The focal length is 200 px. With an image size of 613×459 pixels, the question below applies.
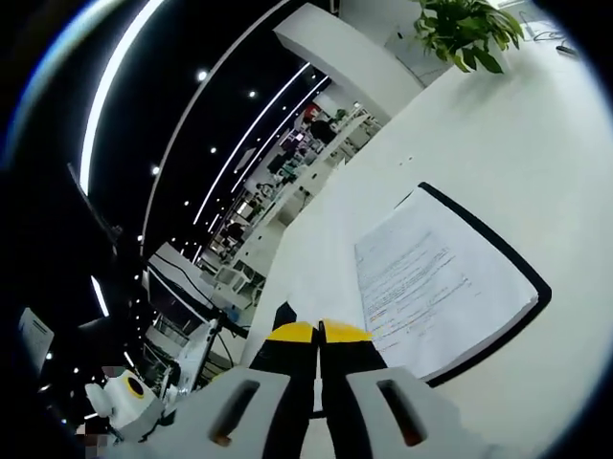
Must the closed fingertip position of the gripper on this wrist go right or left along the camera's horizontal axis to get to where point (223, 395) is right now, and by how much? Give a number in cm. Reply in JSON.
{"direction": "left", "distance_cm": 3.2}

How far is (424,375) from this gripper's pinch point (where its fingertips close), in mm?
116

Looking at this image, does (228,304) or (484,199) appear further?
(228,304)

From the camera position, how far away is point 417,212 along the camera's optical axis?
297 mm

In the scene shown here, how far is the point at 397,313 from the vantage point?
21.3 cm

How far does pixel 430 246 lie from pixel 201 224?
6508mm

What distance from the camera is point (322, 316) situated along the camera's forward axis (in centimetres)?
34.6

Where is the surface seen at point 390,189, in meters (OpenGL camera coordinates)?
(0.180, 0.107, -0.450)

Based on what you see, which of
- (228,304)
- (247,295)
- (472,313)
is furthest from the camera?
(228,304)

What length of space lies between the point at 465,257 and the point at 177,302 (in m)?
0.644

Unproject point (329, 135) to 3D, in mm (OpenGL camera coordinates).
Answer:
(341, 2226, -4143)

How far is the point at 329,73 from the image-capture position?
7.379ft

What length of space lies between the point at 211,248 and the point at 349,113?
5.518 m

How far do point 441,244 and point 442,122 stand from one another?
1.402 feet

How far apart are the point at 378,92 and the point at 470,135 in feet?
8.108

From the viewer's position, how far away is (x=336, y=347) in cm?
7.8

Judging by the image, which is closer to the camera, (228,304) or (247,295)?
(247,295)

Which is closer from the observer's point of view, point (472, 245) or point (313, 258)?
point (472, 245)

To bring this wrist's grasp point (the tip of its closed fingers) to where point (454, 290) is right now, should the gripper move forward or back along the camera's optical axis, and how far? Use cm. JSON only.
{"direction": "forward", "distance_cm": 3.9}

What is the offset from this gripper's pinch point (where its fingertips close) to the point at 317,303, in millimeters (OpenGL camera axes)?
(2, -77, -264)

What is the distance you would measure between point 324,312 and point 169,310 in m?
0.564

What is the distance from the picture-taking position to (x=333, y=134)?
13.639 feet

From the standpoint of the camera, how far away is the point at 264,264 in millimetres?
2870

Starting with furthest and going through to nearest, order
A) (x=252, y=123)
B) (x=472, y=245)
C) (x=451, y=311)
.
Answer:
(x=252, y=123) > (x=472, y=245) > (x=451, y=311)

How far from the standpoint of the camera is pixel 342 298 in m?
0.328

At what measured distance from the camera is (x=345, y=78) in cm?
207.2

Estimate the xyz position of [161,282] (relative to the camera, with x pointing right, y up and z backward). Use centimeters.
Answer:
(-42.1, -13.2, -42.7)
